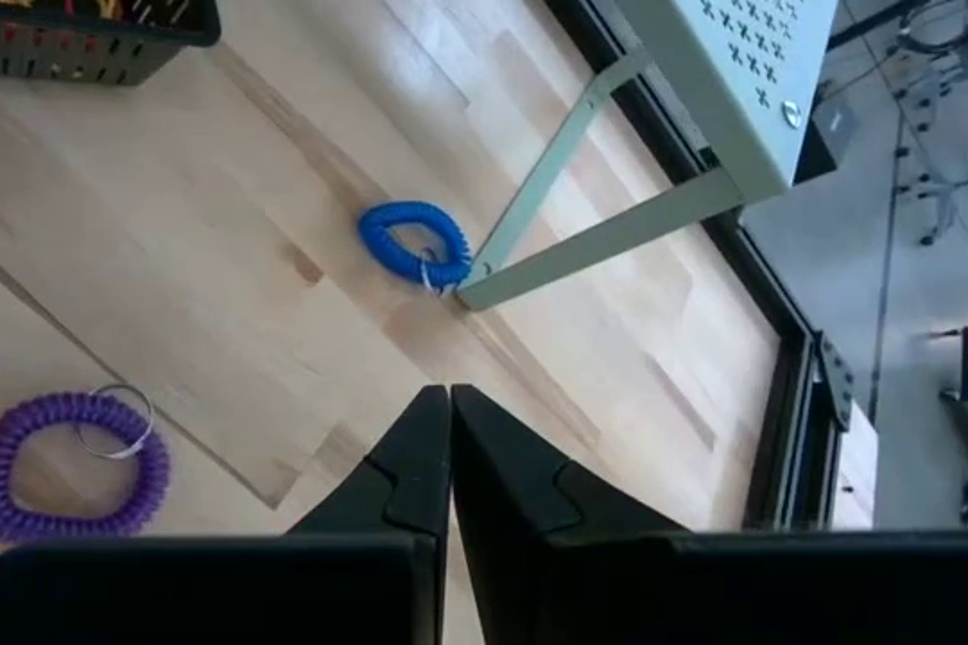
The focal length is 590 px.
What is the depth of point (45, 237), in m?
0.20
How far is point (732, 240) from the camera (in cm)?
45.6
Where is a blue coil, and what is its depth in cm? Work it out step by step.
Position in the image: (438, 275)
Opposite edges: (382, 206), (458, 282)
Size in the image = sqrt((458 - 382)^2 + (282 - 206)^2) = 107 px
Actual size: about 5.2 cm
Depth = focal length * actual size / size in the image = 590 * 5.2 / 107 = 28.7 cm
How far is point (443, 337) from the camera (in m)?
0.28
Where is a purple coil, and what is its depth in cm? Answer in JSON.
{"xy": [17, 525], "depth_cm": 16.7}
